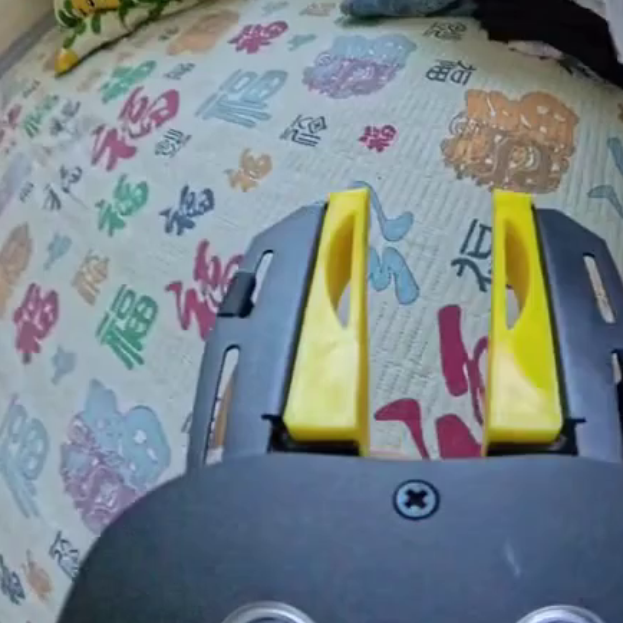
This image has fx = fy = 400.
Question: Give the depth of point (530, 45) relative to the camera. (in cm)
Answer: 47.4

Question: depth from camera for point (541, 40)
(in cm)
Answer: 45.0

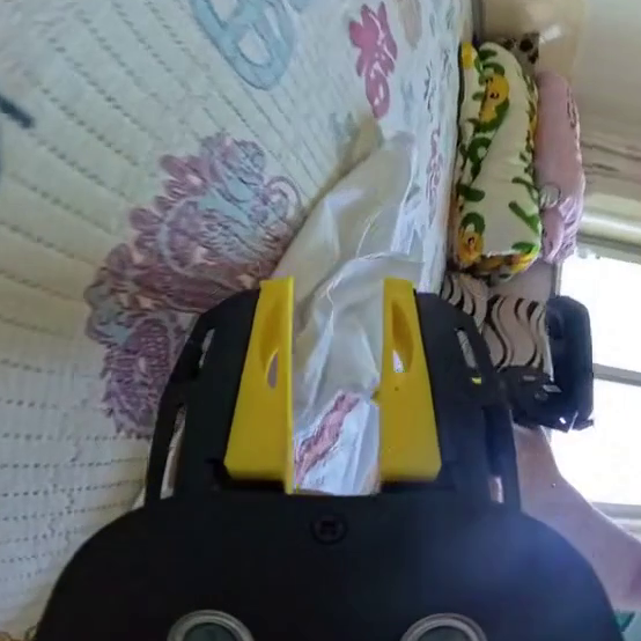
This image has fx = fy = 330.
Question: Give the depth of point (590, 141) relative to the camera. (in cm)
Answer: 135.3

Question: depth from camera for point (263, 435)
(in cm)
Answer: 7.3

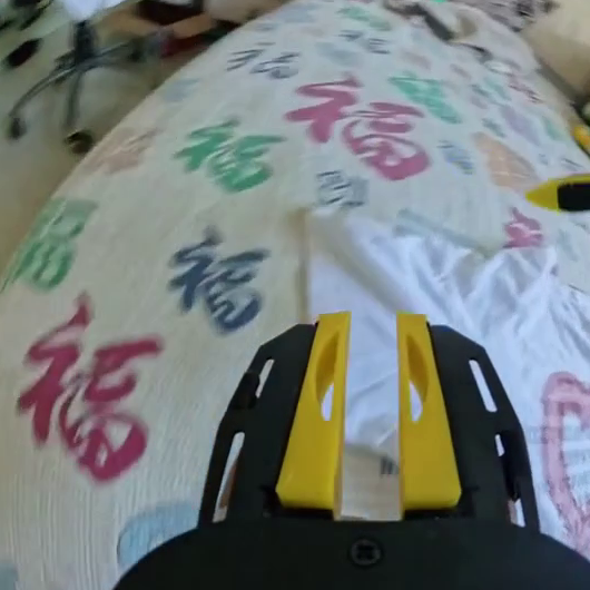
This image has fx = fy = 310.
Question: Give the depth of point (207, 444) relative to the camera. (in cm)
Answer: 22.2

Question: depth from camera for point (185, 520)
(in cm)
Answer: 19.6

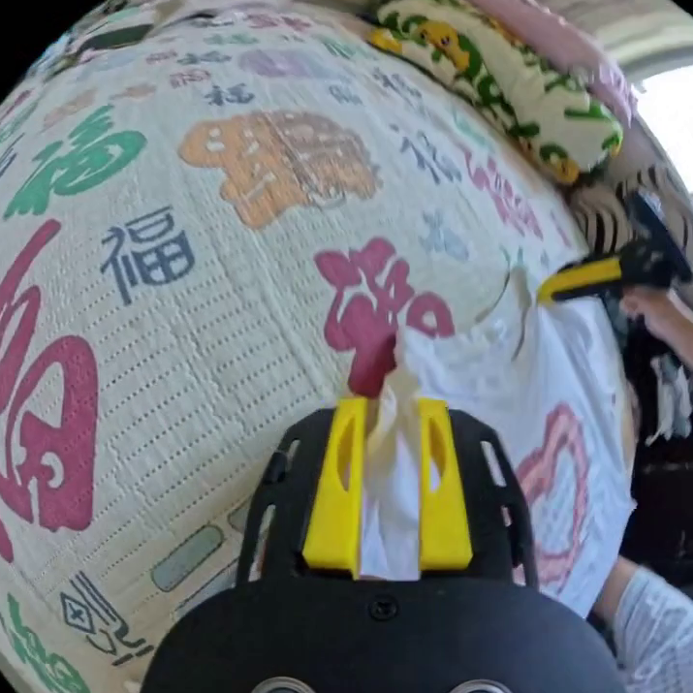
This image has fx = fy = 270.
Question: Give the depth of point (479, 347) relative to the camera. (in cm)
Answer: 25.9

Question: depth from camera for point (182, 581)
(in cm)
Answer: 10.9

